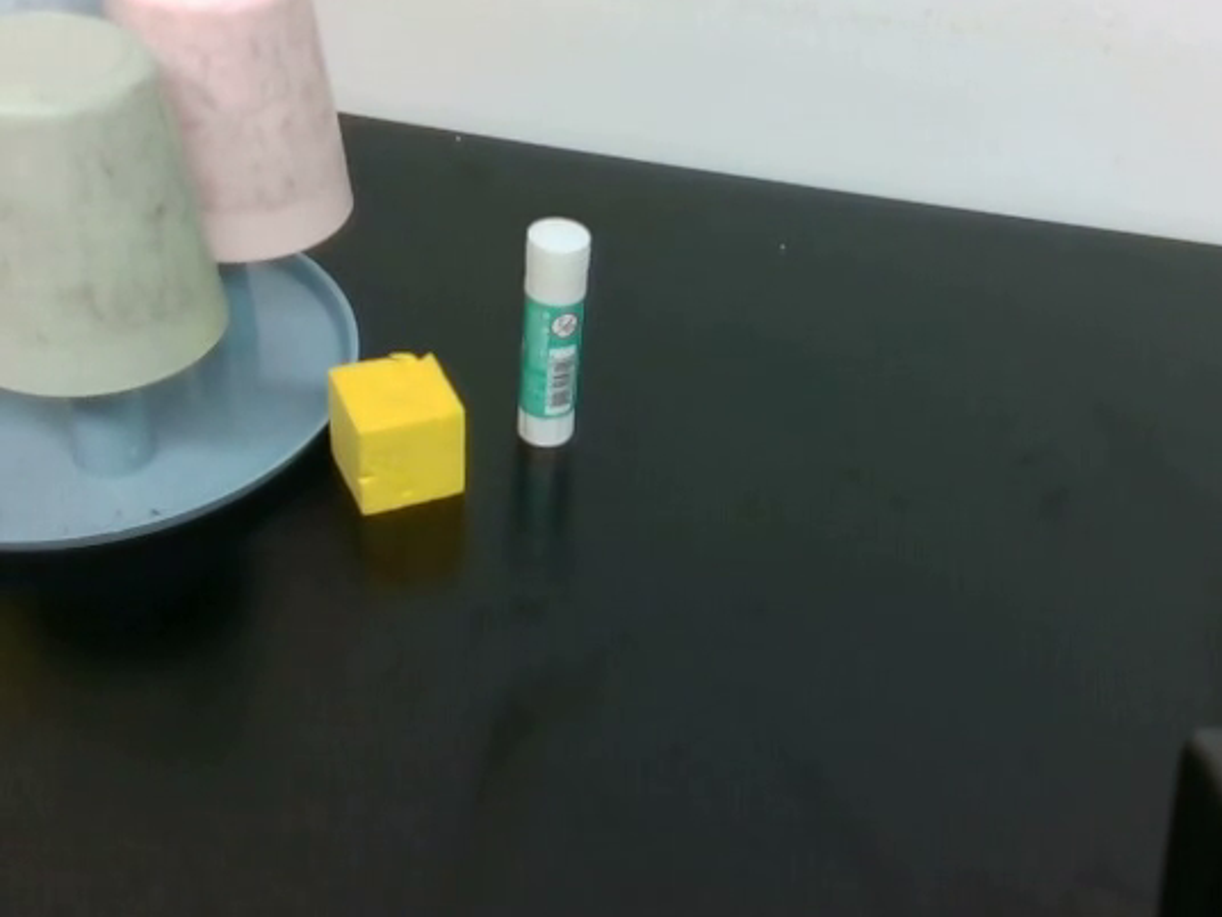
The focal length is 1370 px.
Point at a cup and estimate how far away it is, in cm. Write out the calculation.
Location: (92, 204)
Opposite edges: (113, 26), (113, 393)
Apparent size = 393 - 26 = 367 px
Actual size ≈ 8.0 cm
Depth = focal length × actual size / apparent size = 1370 × 8.0 / 367 = 29.9 cm
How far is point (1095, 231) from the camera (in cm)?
55.7
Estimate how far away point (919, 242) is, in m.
0.53
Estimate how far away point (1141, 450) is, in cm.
45.6
